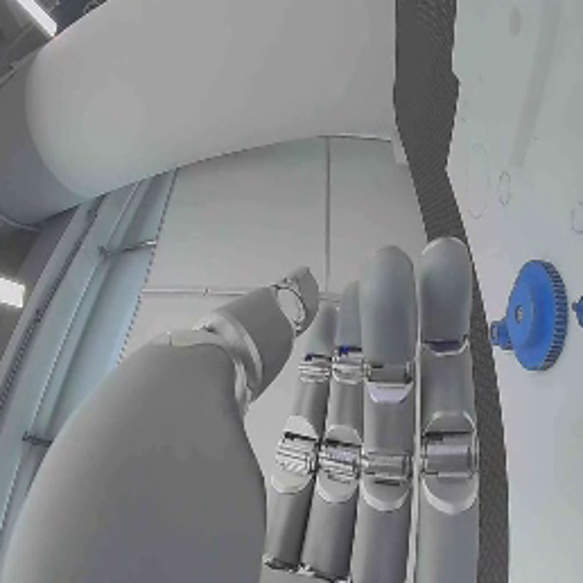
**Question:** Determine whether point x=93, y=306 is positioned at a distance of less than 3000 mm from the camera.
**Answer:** yes

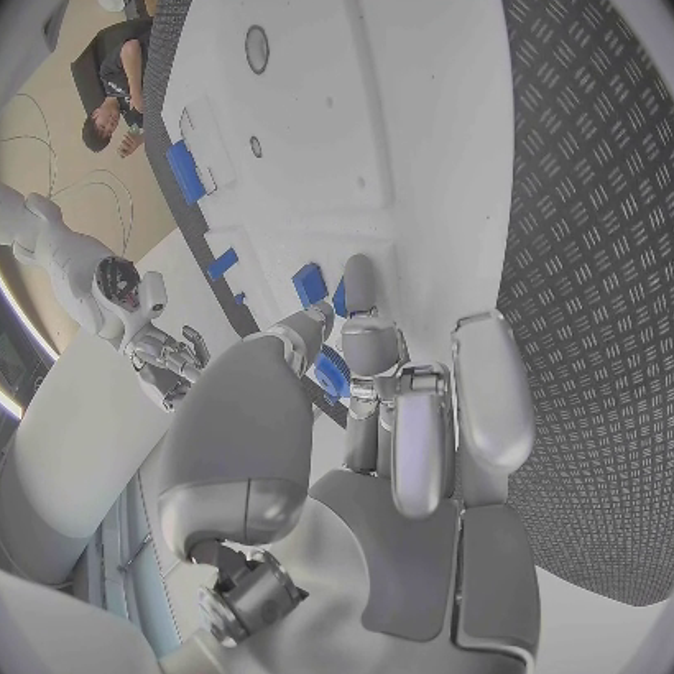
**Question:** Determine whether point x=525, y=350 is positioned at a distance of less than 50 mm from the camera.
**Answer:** no

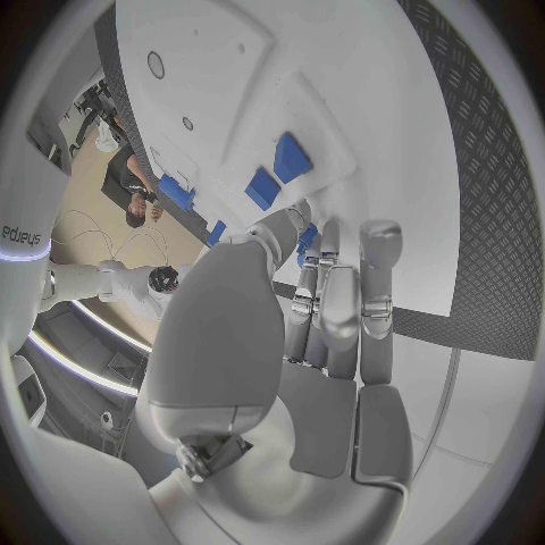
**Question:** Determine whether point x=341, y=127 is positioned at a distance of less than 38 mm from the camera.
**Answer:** no

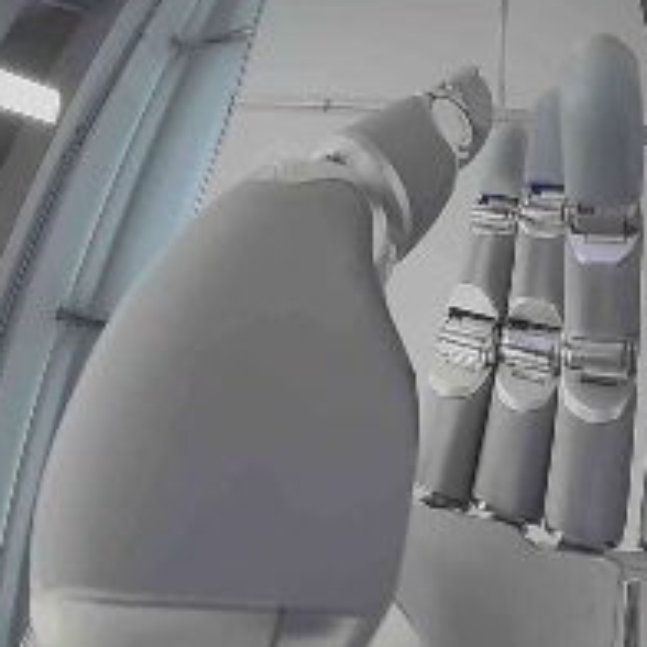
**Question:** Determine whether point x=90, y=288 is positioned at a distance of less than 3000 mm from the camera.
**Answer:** yes

